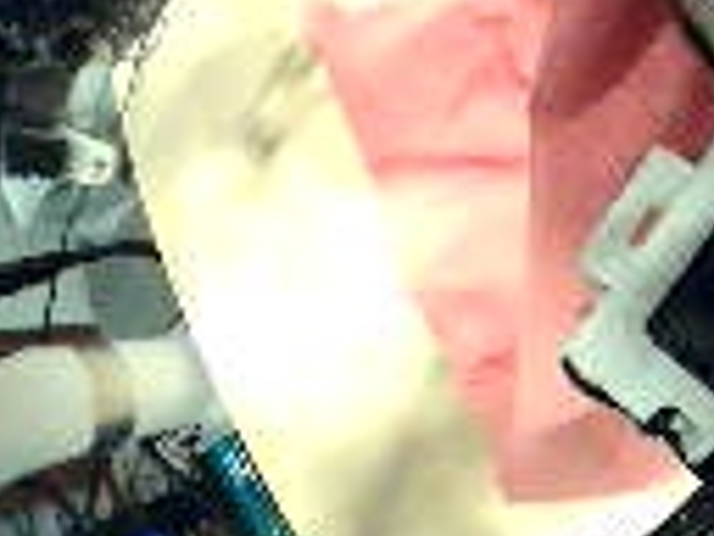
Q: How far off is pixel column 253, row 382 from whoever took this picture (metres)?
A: 0.376
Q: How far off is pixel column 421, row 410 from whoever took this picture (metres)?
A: 0.293
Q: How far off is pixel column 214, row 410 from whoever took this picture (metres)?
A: 0.436
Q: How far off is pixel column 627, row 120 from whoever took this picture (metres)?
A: 0.207
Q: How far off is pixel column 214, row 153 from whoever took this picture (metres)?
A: 0.416
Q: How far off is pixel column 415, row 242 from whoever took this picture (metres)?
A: 0.284
